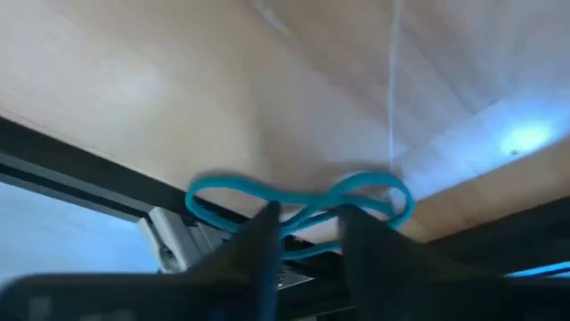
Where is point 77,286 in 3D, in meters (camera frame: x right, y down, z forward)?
(-0.024, 0.015, 0.033)

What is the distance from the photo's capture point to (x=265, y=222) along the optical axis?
80 millimetres

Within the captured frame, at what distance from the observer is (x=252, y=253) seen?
0.206 feet

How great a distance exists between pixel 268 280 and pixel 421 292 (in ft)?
0.096

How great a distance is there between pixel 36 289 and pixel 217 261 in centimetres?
3.0

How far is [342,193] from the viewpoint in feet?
0.412

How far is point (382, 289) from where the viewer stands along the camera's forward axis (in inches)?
2.70

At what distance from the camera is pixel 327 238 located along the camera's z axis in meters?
0.153

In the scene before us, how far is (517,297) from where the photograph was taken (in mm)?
35

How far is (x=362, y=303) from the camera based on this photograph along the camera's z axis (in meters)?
0.081

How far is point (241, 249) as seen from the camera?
6.5 cm

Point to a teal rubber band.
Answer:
(303,198)

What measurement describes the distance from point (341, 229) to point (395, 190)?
0.045 metres

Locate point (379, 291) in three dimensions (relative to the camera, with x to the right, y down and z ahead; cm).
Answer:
(2.3, 3.2, 7.0)
